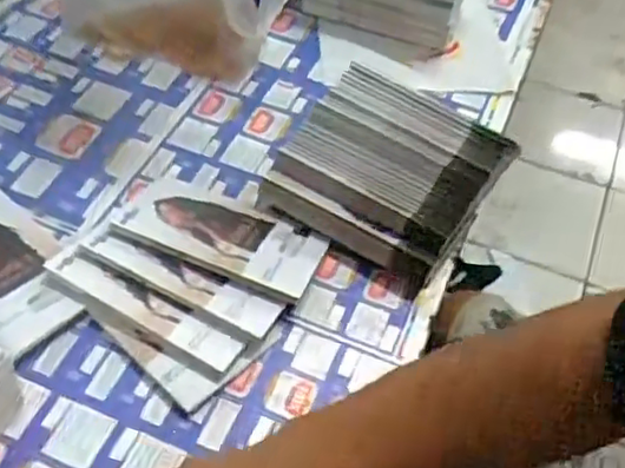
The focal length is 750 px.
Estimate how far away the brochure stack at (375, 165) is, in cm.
71.0
